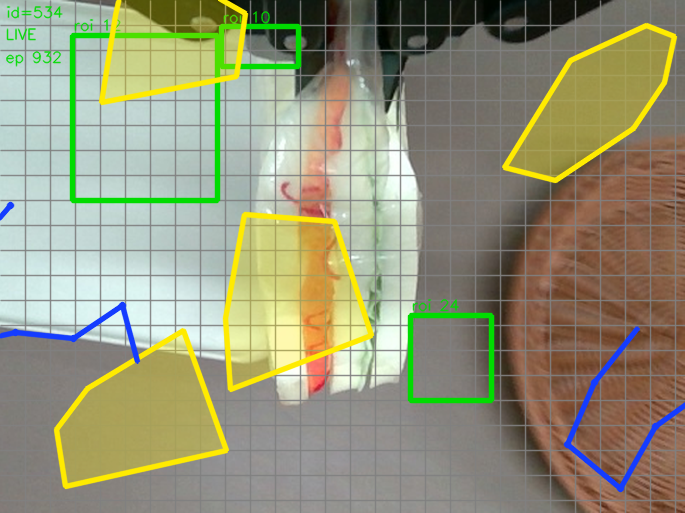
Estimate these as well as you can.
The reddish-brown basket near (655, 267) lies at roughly 422 millimeters from the camera.
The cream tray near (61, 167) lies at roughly 404 millimeters from the camera.
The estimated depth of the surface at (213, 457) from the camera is 371 millimeters.
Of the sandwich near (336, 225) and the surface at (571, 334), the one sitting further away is the surface at (571, 334).
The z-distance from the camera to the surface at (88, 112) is 416 millimeters.
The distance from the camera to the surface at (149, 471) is 365 millimeters.
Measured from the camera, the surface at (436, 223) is 425 millimeters away.
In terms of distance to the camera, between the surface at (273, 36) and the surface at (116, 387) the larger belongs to the surface at (116, 387).
